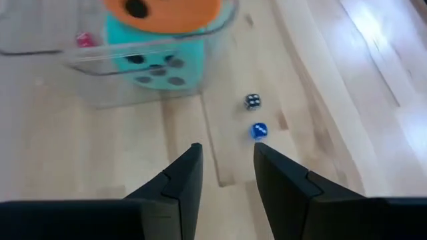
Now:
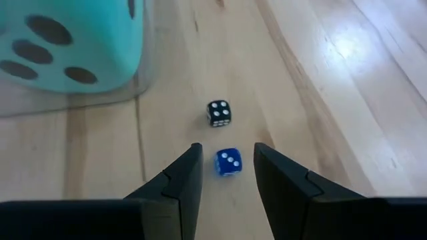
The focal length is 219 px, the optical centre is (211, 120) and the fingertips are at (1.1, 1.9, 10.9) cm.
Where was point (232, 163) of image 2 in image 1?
[262, 130]
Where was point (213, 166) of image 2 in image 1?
[250, 133]
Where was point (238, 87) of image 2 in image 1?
[264, 84]
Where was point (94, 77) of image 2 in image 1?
[183, 81]
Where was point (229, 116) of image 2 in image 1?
[259, 103]
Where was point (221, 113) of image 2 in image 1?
[254, 102]
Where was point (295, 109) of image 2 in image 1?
[301, 99]
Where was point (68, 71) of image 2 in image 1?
[170, 79]
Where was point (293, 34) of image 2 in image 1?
[301, 44]
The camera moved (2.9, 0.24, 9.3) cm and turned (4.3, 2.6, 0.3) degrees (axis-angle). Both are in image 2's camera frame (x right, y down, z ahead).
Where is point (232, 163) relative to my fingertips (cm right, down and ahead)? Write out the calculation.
Match in image 1: (262, 130)
Lens distortion: small
Without the rotation = (262, 130) rotated by (-4.3, -2.6, -0.3) degrees = (252, 146)
Shift in x = 252 − 232 = 20 px
Pixels from centre = 252 − 211 = 41 px
Depth = (focal length × move right − pixels from centre × move ahead) / shift = (219 × 2.9 − 41 × 9.3) / 20 = (635.1 − 381.3) / 20 = 253.8 / 20 = 12.7 cm
Right of the camera = (x − centre x) × depth / focal length = (232 − 211) × 12.7 / 219 = 1.2 cm
Down from the camera = (y − centre y) × depth / focal length = (163 − 120) × 12.7 / 219 = 2.5 cm
From the fingertips = (right, down, depth) − fingertips = (1.2, 2.5, 12.7) − (1.1, 1.9, 10.9) = (0.1, 0.6, 1.8) cm
Would the fingertips close on that exact spot? maybe
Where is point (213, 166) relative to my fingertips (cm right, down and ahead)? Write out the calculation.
Match in image 1: (250, 133)
Lens distortion: small
Without the rotation = (250, 133) rotated by (-4.3, -2.6, -0.3) degrees = (240, 149)
Shift in x = 240 − 213 = 27 px
Pixels from centre = 240 − 211 = 29 px
Depth = (focal length × move right − pixels from centre × move ahead) / shift = (219 × 2.9 − 29 × 9.3) / 27 = (635.1 − 269.7) / 27 = 365.4 / 27 = 13.5 cm
Right of the camera = (x − centre x) × depth / focal length = (213 − 211) × 13.5 / 219 = 0.1 cm
Down from the camera = (y − centre y) × depth / focal length = (166 − 120) × 13.5 / 219 = 2.8 cm
From the fingertips = (right, down, depth) − fingertips = (0.1, 2.8, 13.5) − (1.1, 1.9, 10.9) = (-1.0, 0.9, 2.6) cm
Would the fingertips close on that exact spot? no
